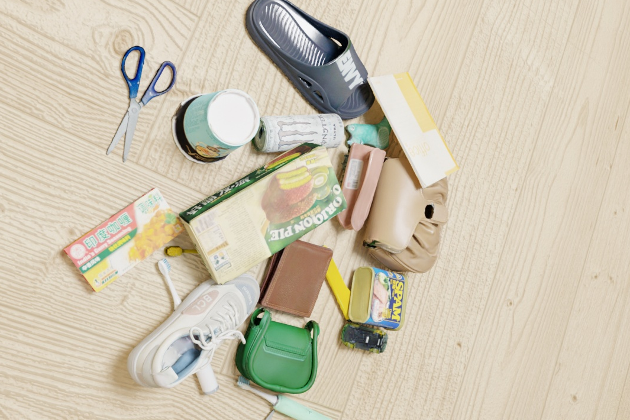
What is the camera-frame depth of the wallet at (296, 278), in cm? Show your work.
Opposite edges: (306, 241), (282, 312)
Real size across the line of sight ~ 12.2 cm
Apparent size = sqrt((306 - 282)**2 + (312 - 241)**2) = 75 px
Focal length ~ 540 px
Distance = focal length * real size / apparent size = 540 * 12.2 / 75 = 87.8 cm
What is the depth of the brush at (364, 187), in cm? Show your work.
Opposite edges: (369, 146), (346, 229)
Real size across the line of sight ~ 14.6 cm
Apparent size = sqrt((369 - 346)**2 + (229 - 146)**2) = 86 px
Distance = focal length * real size / apparent size = 540 * 14.6 / 86 = 91.7 cm
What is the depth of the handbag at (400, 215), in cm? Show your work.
Opposite edges: (407, 160), (378, 260)
Real size across the line of sight ~ 18.4 cm
Apparent size = sqrt((407 - 378)**2 + (260 - 160)**2) = 104 px
Distance = focal length * real size / apparent size = 540 * 18.4 / 104 = 95.5 cm
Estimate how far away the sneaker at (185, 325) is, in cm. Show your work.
Opposite edges: (142, 385), (252, 277)
Real size across the line of sight ~ 22.2 cm
Apparent size = sqrt((252 - 142)**2 + (385 - 277)**2) = 154 px
Distance = focal length * real size / apparent size = 540 * 22.2 / 154 = 77.8 cm
